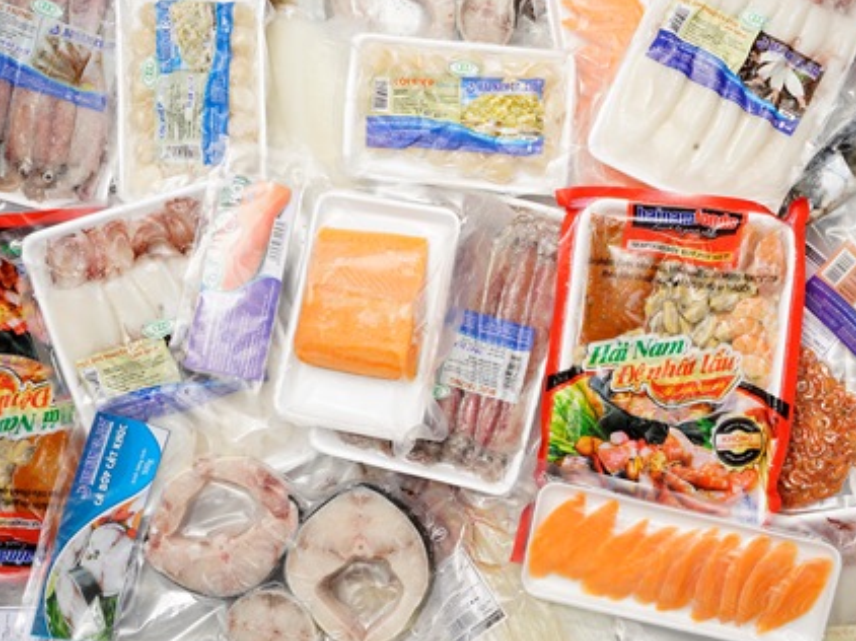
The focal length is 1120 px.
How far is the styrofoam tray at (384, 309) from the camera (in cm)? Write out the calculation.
Edge pixels: (387, 196), (346, 434)
Real span ≈ 19.5 cm
Apparent span = √((387 − 346)² + (434 − 196)²) = 242 px
Depth = focal length × real span / apparent span = 1120 × 19.5 / 242 = 90.2 cm
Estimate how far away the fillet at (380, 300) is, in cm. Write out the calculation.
Edge pixels: (385, 196), (345, 433)
Real span ≈ 19.5 cm
Apparent span = √((385 − 345)² + (433 − 196)²) = 240 px
Depth = focal length × real span / apparent span = 1120 × 19.5 / 240 = 91.0 cm
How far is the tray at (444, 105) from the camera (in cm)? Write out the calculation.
Edge pixels: (345, 105), (572, 125)
Real span ≈ 18.9 cm
Apparent span = √((572 − 345)² + (125 − 105)²) = 228 px
Depth = focal length × real span / apparent span = 1120 × 18.9 / 228 = 92.8 cm
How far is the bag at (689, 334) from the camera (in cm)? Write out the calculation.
Edge pixels: (676, 196), (678, 506)
Real span ≈ 24.9 cm
Apparent span = √((678 − 676)² + (506 − 196)²) = 310 px
Depth = focal length × real span / apparent span = 1120 × 24.9 / 310 = 90.0 cm
